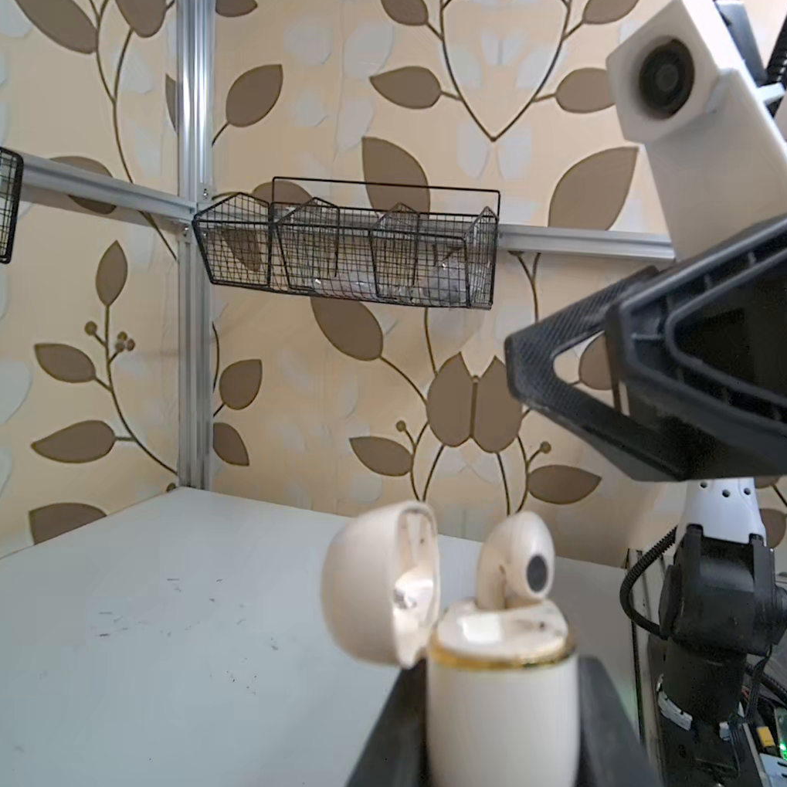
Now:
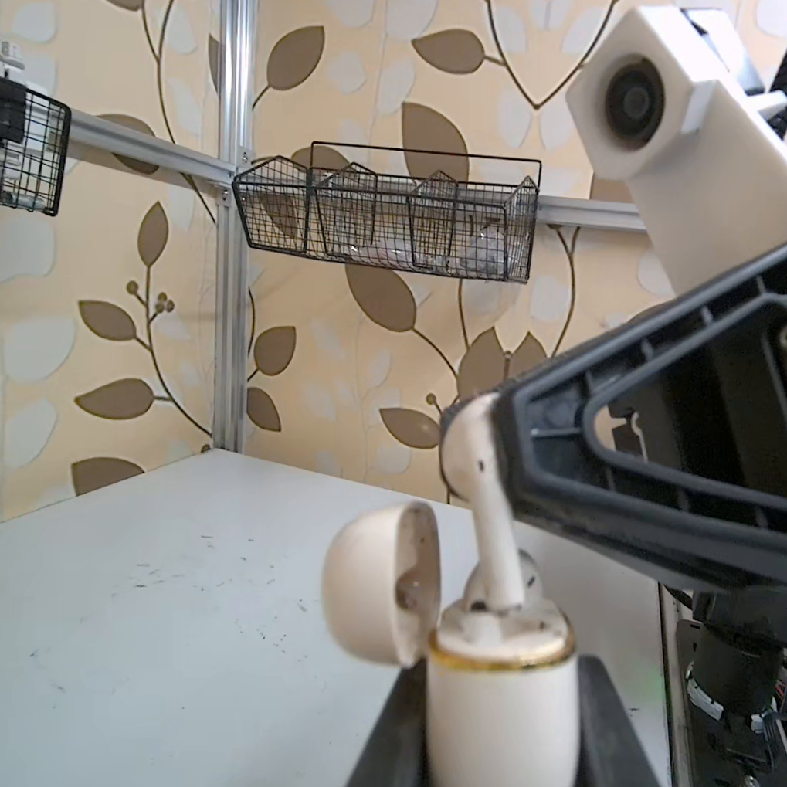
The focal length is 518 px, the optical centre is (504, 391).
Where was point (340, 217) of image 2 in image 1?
[303, 250]
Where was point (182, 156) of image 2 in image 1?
[140, 195]
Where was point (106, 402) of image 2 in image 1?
[64, 446]
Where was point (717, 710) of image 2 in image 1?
[687, 721]
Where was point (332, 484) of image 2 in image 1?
[303, 517]
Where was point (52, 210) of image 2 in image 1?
[5, 257]
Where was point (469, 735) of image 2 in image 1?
on the gripper
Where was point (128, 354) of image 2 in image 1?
[88, 395]
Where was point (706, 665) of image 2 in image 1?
[675, 676]
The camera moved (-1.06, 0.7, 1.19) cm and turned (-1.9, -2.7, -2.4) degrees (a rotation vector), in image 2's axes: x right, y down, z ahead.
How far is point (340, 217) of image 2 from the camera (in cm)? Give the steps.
Match in image 1: (303, 250)
Lens distortion: small, but non-square pixels can throw off triangulation
Estimated depth ≈ 74.1 cm
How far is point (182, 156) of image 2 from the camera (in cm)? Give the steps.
Match in image 1: (140, 195)
Lens distortion: small, but non-square pixels can throw off triangulation
Estimated depth ≈ 71.9 cm
